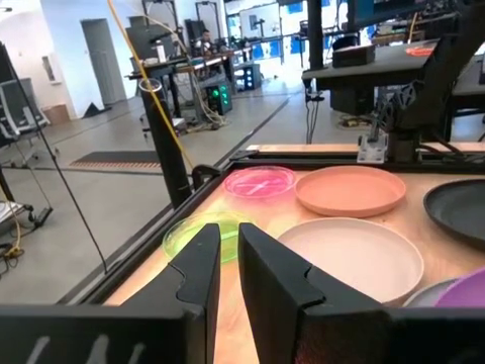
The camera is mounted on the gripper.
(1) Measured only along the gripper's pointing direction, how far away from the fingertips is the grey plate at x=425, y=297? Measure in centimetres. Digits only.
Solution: 20.1
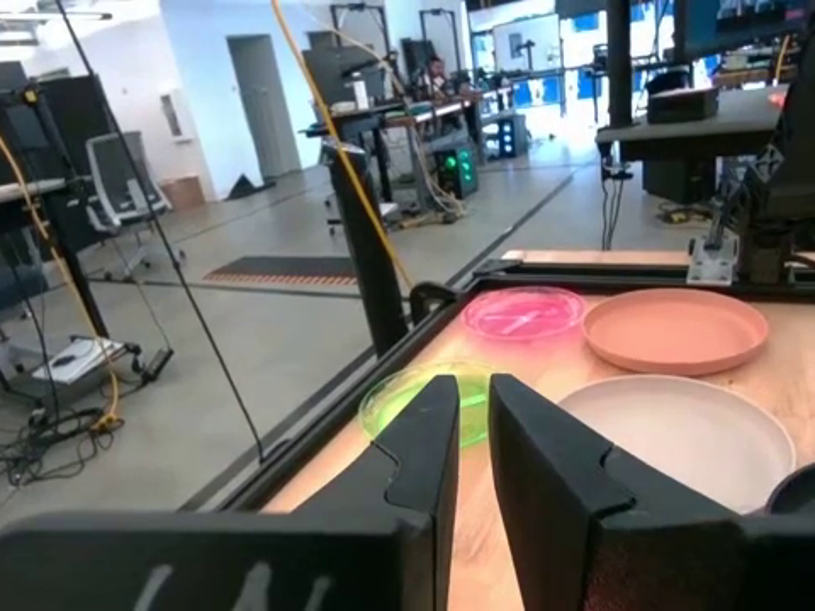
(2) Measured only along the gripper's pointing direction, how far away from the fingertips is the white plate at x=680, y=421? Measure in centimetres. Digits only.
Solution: 31.7
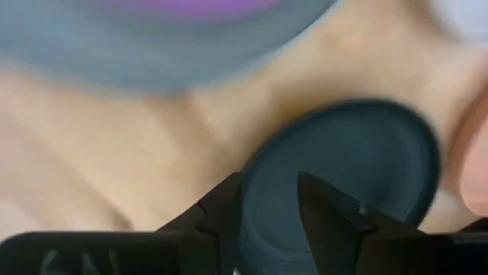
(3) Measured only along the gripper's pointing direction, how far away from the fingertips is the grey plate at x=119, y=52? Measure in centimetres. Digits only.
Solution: 5.5
